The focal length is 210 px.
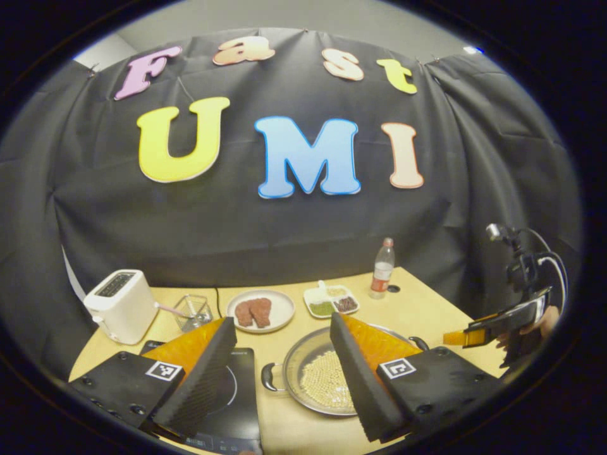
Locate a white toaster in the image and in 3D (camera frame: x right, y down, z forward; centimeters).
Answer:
(120,304), at (-45.5, 22.8, 31.5)

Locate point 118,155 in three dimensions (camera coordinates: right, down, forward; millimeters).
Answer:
(-692, -323, 477)

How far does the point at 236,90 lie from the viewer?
1.829 ft

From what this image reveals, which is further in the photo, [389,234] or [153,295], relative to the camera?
[389,234]

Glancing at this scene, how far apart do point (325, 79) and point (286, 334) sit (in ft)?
3.453

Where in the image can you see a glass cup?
(193, 311)

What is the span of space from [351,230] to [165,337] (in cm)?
76.8

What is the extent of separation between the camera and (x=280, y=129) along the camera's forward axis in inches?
24.56

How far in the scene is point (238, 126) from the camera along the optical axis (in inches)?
23.35

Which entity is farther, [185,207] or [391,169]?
[391,169]

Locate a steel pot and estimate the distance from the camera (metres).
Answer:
(296, 361), 0.349 metres

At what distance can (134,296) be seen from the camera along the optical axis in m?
0.386

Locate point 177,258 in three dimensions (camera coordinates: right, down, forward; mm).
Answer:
(-465, 134, 638)

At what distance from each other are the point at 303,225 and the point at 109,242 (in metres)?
0.806

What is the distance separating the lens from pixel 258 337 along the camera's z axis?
472mm

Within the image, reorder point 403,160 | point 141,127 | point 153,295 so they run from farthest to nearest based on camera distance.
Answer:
point 403,160 → point 153,295 → point 141,127

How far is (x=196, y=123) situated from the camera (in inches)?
21.85

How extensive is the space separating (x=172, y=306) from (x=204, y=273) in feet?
0.629

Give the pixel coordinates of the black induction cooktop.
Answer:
[237, 404]

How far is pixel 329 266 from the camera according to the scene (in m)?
0.785

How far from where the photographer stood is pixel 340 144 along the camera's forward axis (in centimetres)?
68.4
